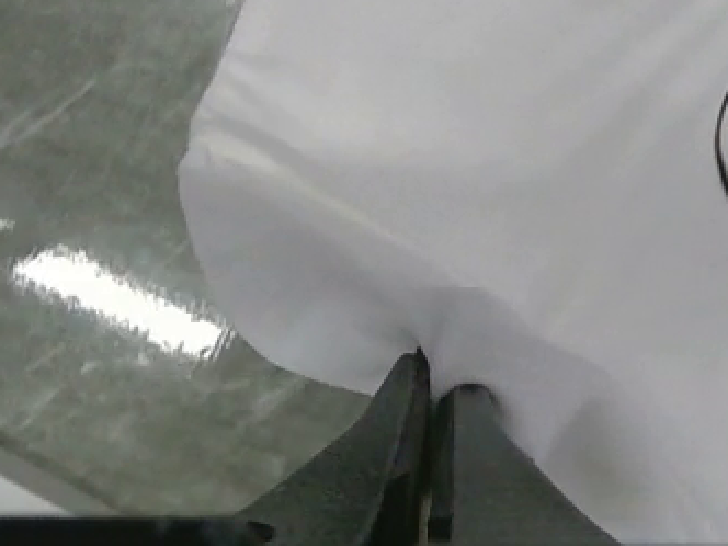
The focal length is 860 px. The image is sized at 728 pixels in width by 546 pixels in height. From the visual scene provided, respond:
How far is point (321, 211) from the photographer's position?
0.319 metres

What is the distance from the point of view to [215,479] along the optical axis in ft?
1.107

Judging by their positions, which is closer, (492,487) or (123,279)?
(492,487)

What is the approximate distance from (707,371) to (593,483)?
0.065 metres

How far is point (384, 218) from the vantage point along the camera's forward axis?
32.2 cm

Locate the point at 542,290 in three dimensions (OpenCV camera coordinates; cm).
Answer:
(6.9, 0.7, 32.7)

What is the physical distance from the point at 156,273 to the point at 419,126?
0.111m

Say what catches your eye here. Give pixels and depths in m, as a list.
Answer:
- cloth [503,139]: 0.321 m

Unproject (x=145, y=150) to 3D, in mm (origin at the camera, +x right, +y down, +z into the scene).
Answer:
(-78, -44, 323)

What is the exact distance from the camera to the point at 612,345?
0.330 metres

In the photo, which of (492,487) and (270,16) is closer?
(492,487)

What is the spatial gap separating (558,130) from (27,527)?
30.5 centimetres

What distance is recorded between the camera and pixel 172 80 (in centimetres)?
32.0

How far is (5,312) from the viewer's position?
0.329 metres

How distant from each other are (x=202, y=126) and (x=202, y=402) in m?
0.103

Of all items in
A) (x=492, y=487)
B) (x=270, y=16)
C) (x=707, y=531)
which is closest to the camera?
(x=492, y=487)

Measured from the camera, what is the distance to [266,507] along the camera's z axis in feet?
0.282

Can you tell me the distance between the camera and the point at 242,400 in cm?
33.4
